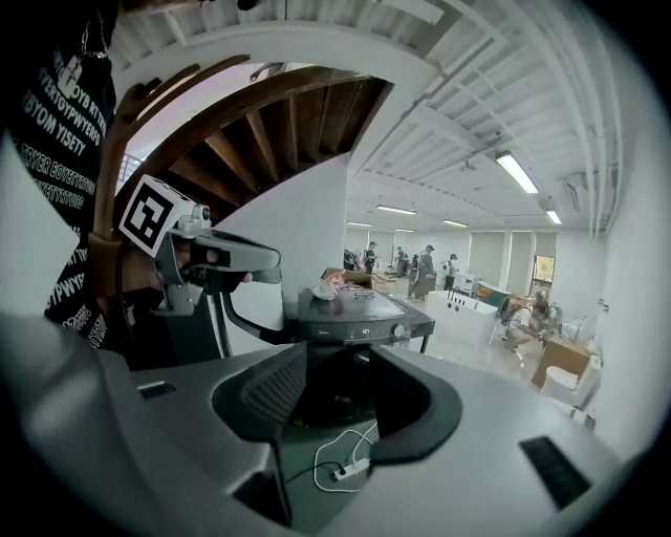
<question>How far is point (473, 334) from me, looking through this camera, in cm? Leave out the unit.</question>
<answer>225.4</answer>
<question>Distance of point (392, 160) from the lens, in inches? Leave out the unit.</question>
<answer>87.2</answer>
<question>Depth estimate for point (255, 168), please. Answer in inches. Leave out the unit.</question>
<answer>54.3</answer>
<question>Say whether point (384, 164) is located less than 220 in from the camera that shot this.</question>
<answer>yes</answer>
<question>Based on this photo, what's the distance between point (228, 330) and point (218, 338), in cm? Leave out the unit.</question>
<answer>6.9</answer>
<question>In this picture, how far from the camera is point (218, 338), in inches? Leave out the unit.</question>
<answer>26.3</answer>
